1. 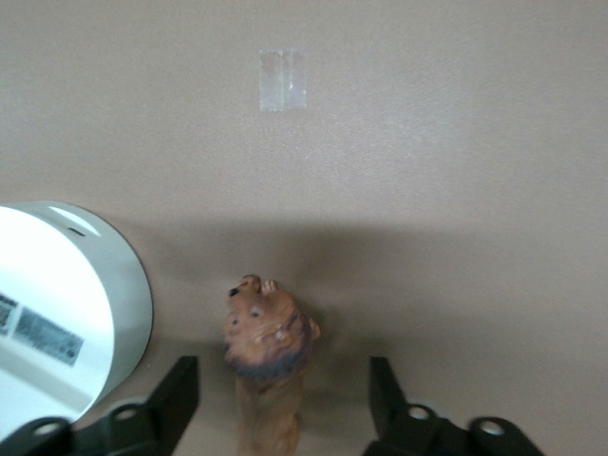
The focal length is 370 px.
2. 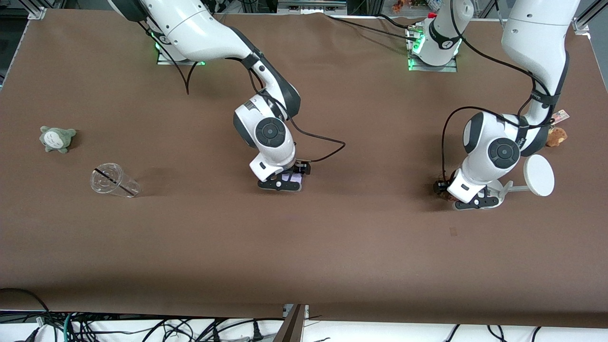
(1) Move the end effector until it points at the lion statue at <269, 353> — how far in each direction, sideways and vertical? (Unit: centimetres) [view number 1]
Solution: Left by 0.2 cm; up by 2.5 cm
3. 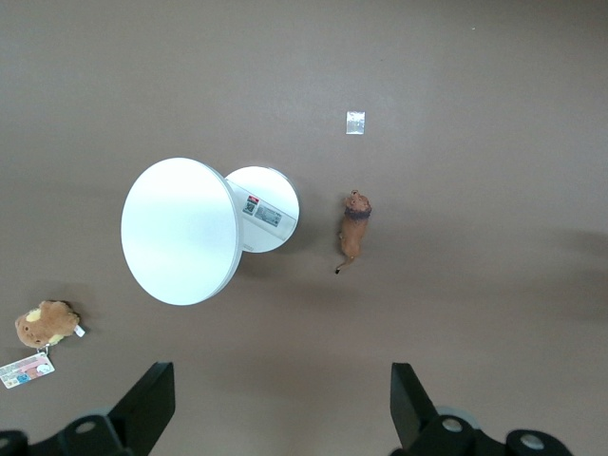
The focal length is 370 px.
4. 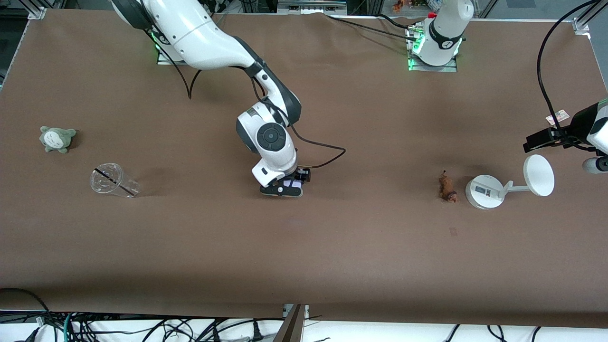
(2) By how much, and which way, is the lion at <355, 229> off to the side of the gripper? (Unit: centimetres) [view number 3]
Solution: Right by 7.1 cm
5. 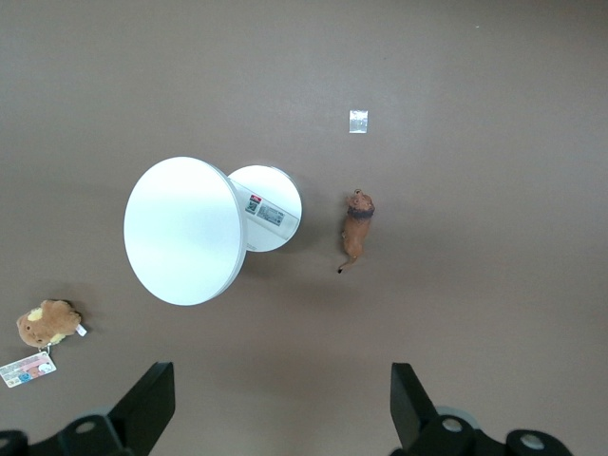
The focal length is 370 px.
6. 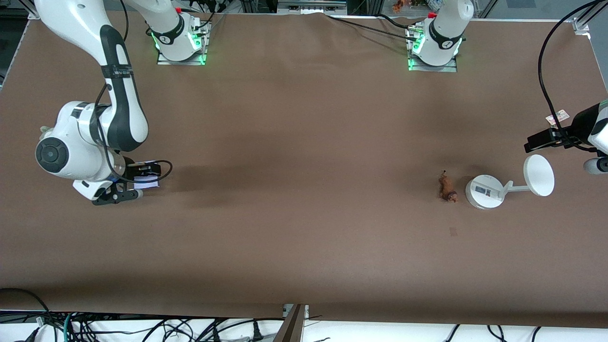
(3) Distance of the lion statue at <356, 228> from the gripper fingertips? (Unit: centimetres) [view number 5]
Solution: 32.4 cm
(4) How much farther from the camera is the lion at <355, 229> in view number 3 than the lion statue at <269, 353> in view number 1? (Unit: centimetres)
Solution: 35.2 cm
